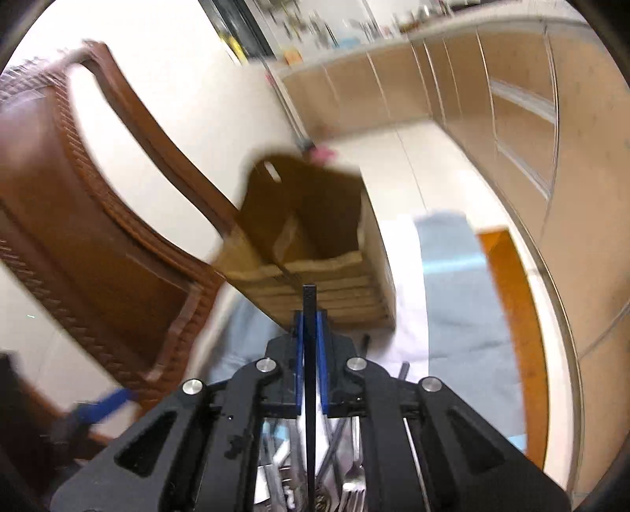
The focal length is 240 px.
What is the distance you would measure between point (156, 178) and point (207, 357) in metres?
0.656

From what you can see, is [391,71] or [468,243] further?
[391,71]

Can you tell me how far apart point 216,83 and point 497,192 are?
4.763ft

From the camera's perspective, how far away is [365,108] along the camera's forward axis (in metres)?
1.737

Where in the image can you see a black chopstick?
(309, 354)

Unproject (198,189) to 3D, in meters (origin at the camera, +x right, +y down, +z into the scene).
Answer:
(-0.164, -0.098, 0.319)

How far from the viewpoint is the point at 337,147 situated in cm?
190.0

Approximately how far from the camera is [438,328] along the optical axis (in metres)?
0.213

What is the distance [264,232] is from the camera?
25.9 centimetres

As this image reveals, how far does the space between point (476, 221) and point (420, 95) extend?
1.404 m

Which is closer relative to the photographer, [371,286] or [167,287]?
[371,286]

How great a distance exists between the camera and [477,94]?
66.0cm

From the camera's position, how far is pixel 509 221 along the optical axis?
28.18 inches

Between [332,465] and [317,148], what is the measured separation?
222.6 centimetres

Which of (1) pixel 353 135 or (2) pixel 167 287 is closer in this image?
(2) pixel 167 287

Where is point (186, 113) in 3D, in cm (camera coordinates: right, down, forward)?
(-51.7, -59.5, 78.4)

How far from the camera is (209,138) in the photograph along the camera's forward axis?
2.978 ft

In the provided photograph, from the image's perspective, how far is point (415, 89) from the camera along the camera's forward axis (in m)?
1.487
